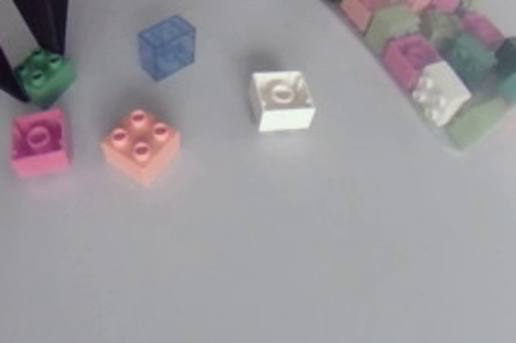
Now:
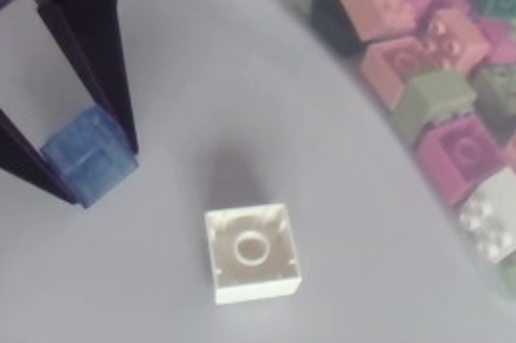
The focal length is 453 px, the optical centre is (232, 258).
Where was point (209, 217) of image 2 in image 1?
[255, 76]
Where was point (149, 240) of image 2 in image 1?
[211, 99]
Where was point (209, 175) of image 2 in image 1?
[247, 65]
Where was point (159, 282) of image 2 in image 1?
[219, 122]
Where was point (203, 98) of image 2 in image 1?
[238, 22]
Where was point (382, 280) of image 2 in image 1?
[364, 128]
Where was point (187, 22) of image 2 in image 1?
out of view
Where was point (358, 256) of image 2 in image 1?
[347, 114]
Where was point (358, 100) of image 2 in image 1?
[342, 29]
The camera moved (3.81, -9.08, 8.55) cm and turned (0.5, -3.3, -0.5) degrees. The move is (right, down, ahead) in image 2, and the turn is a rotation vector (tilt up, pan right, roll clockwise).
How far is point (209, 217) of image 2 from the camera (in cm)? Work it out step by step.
Match in image 1: (255, 76)
Lens distortion: too large to triangulate
Depth ≈ 16.9 cm
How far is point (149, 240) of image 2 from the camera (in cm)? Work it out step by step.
Match in image 1: (211, 99)
Lens distortion: too large to triangulate
Depth ≈ 18.9 cm
